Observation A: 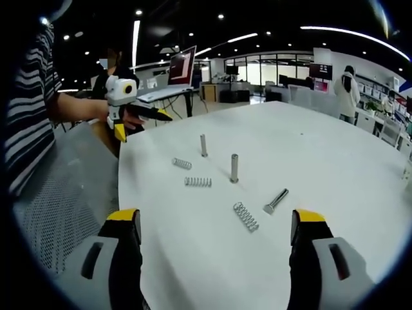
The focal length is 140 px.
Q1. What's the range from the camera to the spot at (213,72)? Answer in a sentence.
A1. Its depth is about 533.2 centimeters.

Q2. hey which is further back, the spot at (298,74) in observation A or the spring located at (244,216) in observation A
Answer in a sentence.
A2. That would be the spot at (298,74) in observation A.

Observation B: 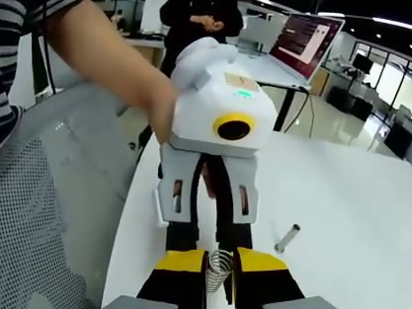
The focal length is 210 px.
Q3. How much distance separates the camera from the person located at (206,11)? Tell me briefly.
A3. 101.4 centimeters from the camera.

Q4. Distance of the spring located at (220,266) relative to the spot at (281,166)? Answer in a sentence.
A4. It's about 38.6 centimeters.

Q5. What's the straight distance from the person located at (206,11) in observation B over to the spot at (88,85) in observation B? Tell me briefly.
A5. 105.9 centimeters or so.

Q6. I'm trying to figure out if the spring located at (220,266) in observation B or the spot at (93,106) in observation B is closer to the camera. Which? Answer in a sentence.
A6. It looks like the spring located at (220,266) in observation B is nearer.

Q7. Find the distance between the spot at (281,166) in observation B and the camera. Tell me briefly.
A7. 46.0 centimeters, roughly.

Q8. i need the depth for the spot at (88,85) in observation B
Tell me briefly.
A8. 26.6 centimeters or so.

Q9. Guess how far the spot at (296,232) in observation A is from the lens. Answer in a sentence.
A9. The camera is 6.7 centimeters from the spot at (296,232) in observation A.

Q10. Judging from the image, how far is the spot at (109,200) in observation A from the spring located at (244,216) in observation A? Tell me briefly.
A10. Approximately 28.4 centimeters.

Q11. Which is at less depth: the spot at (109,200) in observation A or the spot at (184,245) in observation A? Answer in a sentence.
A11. Pretty sure it's the spot at (184,245) in observation A.

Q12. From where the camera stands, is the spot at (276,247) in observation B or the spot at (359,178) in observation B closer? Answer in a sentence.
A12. The spot at (276,247) in observation B is closer to the camera.

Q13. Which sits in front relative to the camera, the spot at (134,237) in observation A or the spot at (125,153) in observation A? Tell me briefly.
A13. the spot at (134,237) in observation A

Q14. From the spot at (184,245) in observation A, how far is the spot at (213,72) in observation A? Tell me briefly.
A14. approx 637.2 centimeters

